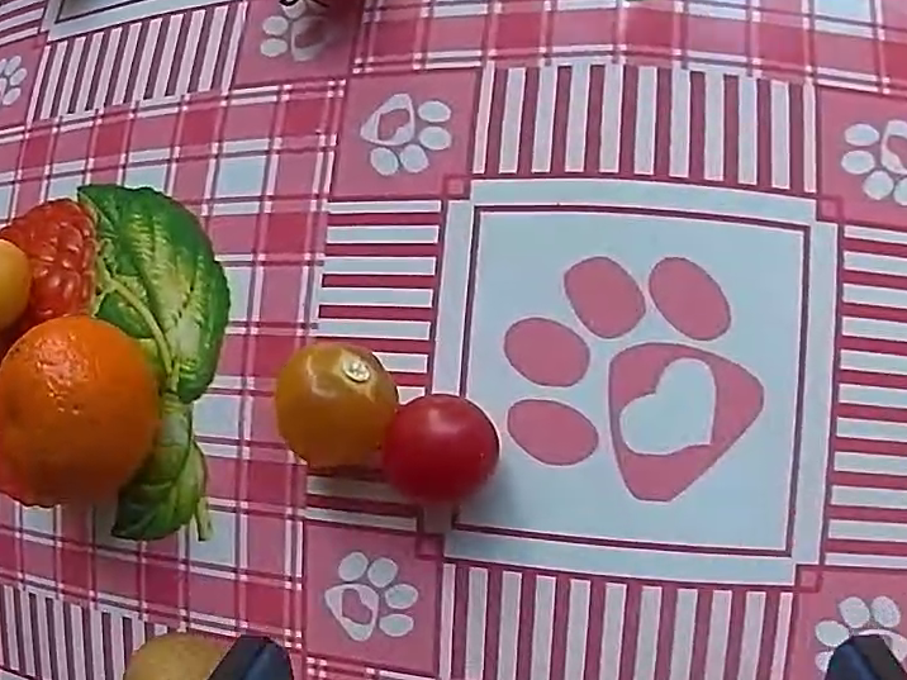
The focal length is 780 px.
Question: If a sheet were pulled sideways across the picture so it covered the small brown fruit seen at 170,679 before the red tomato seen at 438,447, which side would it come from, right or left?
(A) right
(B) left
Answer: B

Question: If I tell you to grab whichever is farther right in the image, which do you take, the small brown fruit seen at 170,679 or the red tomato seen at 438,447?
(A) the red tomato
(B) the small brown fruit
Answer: A

